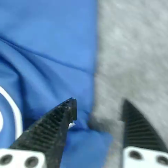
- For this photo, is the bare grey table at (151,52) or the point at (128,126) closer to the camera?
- the point at (128,126)
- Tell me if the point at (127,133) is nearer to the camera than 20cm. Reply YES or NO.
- YES
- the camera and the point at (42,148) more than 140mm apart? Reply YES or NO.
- NO
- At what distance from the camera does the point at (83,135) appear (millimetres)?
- ~169mm
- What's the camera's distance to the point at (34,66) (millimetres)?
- ~150mm
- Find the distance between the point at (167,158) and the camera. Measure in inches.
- ~2.9in
